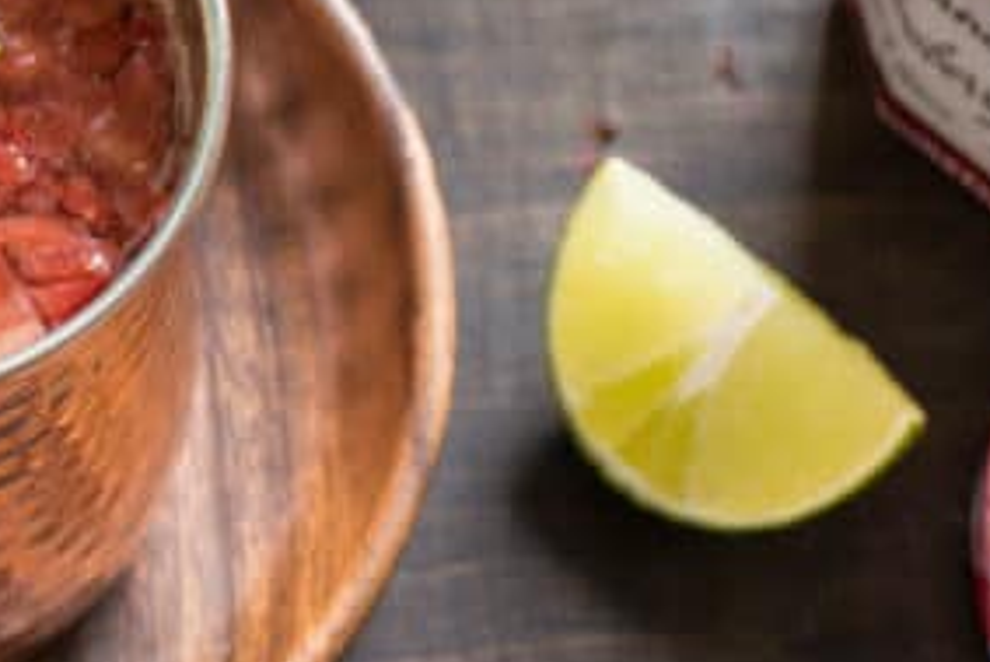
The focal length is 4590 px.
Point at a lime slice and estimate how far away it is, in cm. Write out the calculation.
Pixel: (708, 369)
Edges: (564, 236), (848, 495)
Size in pixels = sqrt((848 - 564)**2 + (495 - 236)**2) = 384 px
True size ~ 4.9 cm
Distance from the camera = focal length * true size / size in pixels = 4590 * 4.9 / 384 = 58.6 cm
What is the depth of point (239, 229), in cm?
58.1
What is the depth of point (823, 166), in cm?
62.0
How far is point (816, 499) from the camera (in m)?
0.582
